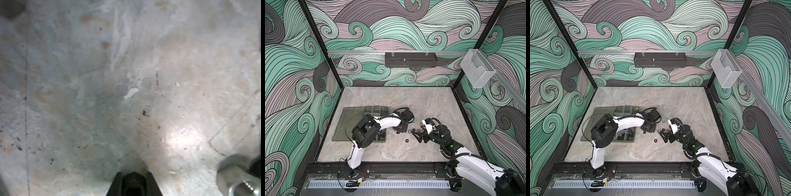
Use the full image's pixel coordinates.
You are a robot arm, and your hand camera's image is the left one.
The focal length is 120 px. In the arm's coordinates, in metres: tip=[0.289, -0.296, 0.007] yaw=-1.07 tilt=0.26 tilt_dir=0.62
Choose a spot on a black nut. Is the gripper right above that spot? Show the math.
Black nut: at (132, 187)
Spot straight below the gripper: (131, 177)
Error right in the image ≈ 0.001 m
Error up in the image ≈ 0.000 m
Image right, in the arm's axes = (cos(yaw), sin(yaw)) = (cos(-1.07), sin(-1.07)) = (0.480, -0.877)
Image up, in the arm's axes = (-sin(yaw), cos(yaw)) = (0.877, 0.480)
Move = error right × image right + error up × image up = 0.001 × (0.480, -0.877) + 0.000 × (0.877, 0.480) = (0.000, -0.001) m
New position = tip + move = (0.289, -0.296) + (0.000, -0.001) = (0.289, -0.297) m
Distance to move = √(0.000² + (-0.001)²) = 0.001 m
Lined up (within 0.02 m)? 0.001 < 0.02, so yes
